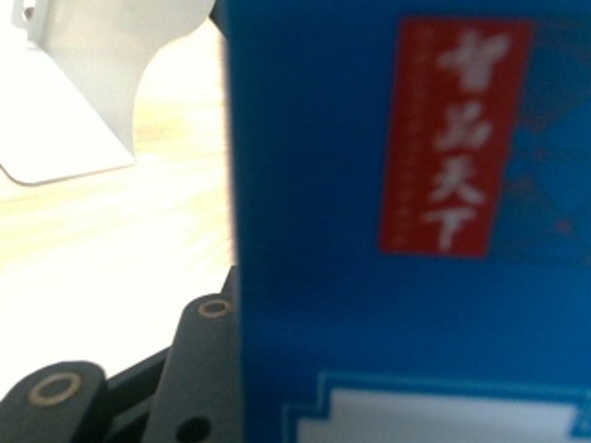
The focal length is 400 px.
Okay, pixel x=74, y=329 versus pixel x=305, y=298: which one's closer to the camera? pixel x=305, y=298
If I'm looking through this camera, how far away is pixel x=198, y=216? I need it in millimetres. approximately 318 mm
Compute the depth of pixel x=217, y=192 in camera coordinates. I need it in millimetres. approximately 350 mm
